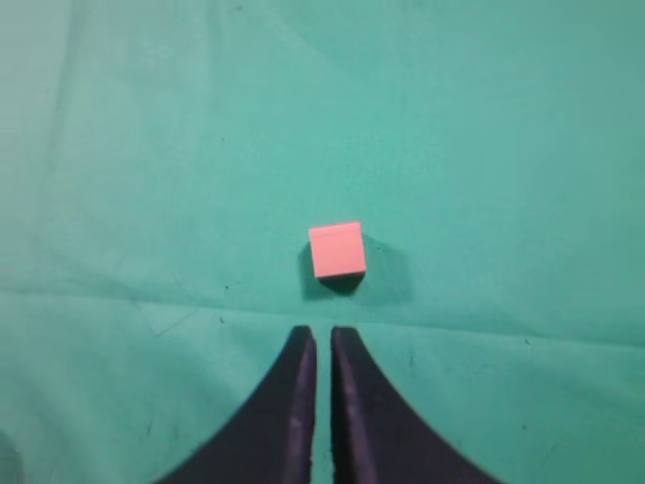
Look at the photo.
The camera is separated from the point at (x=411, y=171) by 33.1 cm.
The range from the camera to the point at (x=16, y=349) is 32.3 cm.
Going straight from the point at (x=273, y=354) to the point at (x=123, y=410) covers 9.9 cm.
